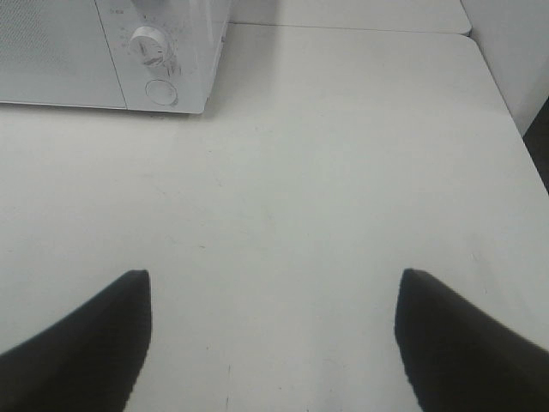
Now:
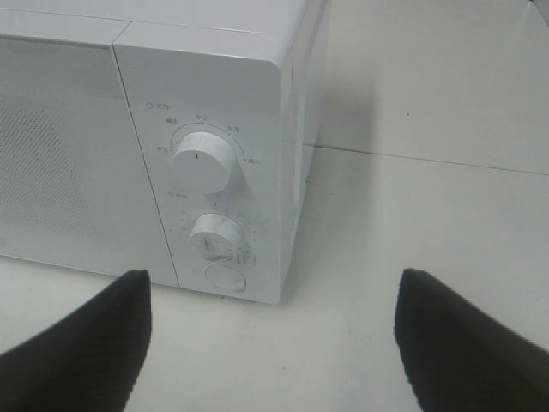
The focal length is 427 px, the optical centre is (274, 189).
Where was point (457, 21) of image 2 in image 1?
out of view
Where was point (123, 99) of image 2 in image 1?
out of view
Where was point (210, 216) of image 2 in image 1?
[143, 28]
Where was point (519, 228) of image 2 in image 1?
[383, 66]
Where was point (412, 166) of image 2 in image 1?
[307, 32]
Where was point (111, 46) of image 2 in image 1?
out of view
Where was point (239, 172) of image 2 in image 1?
out of view
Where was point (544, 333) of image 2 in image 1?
[391, 121]
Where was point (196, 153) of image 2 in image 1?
out of view
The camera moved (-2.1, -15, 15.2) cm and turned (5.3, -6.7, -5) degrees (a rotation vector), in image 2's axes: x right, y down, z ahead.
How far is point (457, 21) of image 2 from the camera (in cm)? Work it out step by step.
Match in image 1: out of view, so can't triangulate
Depth by eye: about 85.7 cm
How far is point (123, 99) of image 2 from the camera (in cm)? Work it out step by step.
Match in image 1: out of view, so can't triangulate
Depth by eye: about 25.7 cm
